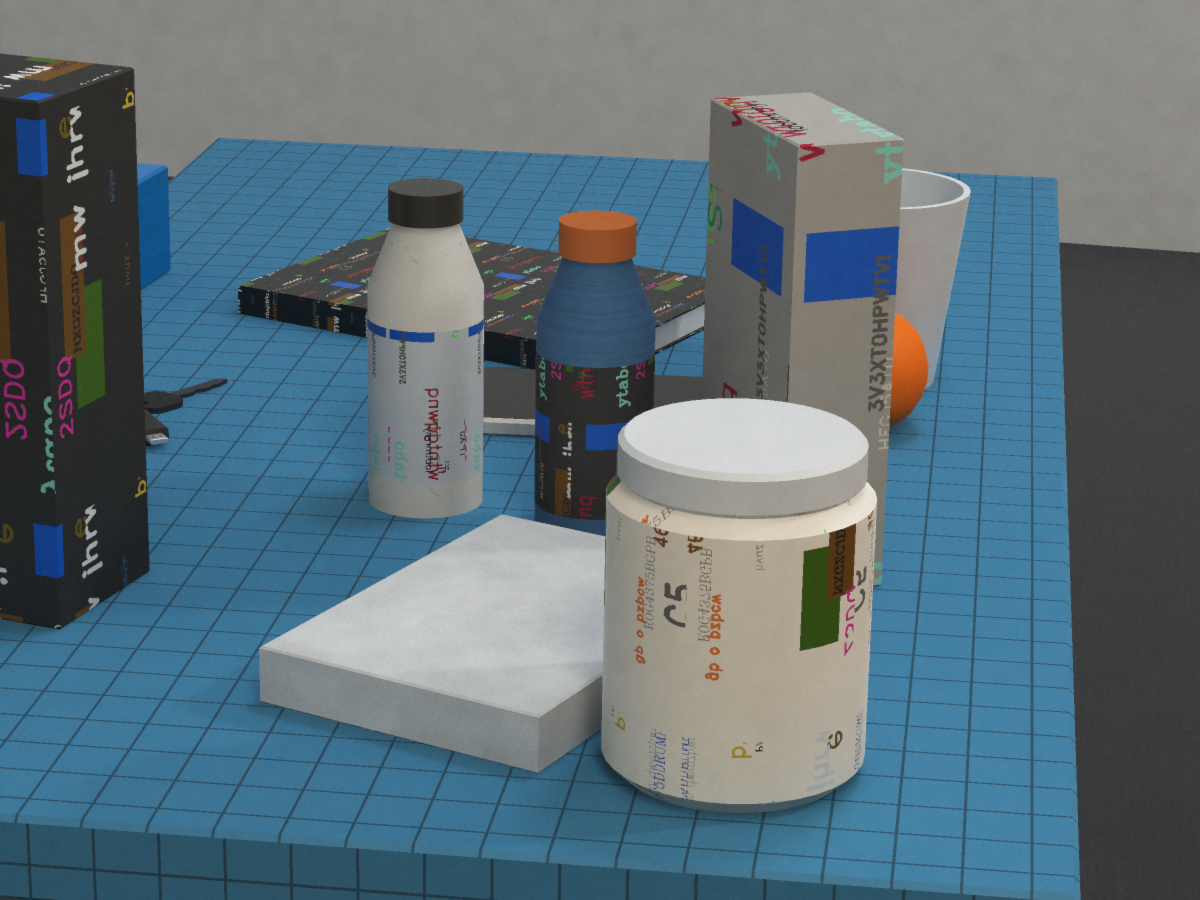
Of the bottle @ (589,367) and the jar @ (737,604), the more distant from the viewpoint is the bottle.
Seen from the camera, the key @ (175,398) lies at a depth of 138 centimeters.
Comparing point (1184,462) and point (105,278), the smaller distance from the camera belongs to point (105,278).
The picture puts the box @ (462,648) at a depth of 106 centimeters.
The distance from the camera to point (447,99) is 434 centimeters.
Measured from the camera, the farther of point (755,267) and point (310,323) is point (310,323).
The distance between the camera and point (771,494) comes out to 95 centimeters.
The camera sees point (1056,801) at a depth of 100 centimeters.
